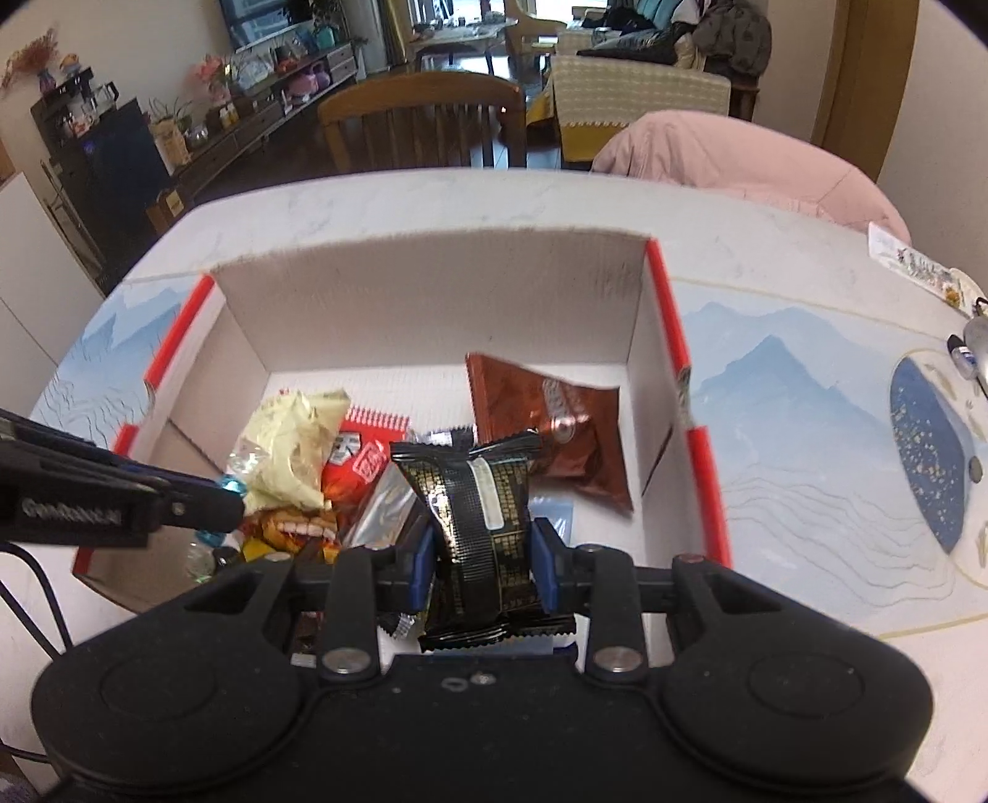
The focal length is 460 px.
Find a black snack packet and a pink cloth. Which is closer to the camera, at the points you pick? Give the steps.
Black snack packet: pixel (485, 600), depth ≈ 12.8 cm
Pink cloth: pixel (687, 149), depth ≈ 54.6 cm
Compare the depths: 12.8 < 54.6
Closer: black snack packet
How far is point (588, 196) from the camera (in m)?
0.44
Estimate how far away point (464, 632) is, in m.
0.13
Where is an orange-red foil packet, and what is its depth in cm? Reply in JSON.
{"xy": [574, 419], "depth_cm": 22.2}
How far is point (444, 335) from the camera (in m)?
0.30
